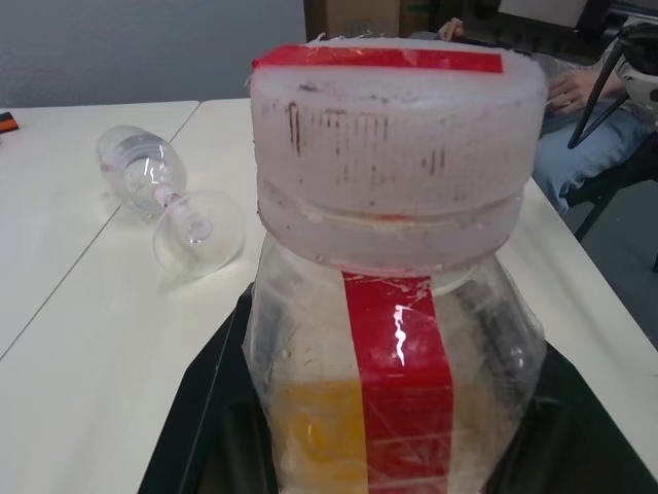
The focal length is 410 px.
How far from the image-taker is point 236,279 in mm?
300

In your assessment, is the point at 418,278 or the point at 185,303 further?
the point at 185,303

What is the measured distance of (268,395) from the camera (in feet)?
0.201

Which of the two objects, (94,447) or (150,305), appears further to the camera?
(150,305)

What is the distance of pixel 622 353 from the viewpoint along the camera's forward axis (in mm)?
241

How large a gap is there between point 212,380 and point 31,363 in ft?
0.857

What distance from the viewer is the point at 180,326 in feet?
0.885

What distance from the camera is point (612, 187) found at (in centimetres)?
94.8

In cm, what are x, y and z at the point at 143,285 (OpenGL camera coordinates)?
(-14.0, -2.8, -30.2)

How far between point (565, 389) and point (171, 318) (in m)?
0.259

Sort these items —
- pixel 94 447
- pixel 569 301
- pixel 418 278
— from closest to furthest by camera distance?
pixel 418 278
pixel 94 447
pixel 569 301

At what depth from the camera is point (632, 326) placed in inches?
10.04

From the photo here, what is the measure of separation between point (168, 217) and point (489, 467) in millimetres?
305

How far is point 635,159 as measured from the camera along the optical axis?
0.902m

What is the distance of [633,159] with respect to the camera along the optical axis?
90.4cm

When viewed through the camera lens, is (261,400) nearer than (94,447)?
Yes

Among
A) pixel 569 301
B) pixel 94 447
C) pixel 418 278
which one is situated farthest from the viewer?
pixel 569 301

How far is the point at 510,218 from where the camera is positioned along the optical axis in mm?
62

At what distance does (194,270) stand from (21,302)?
12.9 centimetres

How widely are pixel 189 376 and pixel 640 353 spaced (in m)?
0.274

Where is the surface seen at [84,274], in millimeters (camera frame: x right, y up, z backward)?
(-193, -21, -317)

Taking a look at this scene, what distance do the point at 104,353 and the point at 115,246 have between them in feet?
0.377

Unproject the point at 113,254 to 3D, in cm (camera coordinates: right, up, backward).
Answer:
(-17.9, -0.6, -33.3)
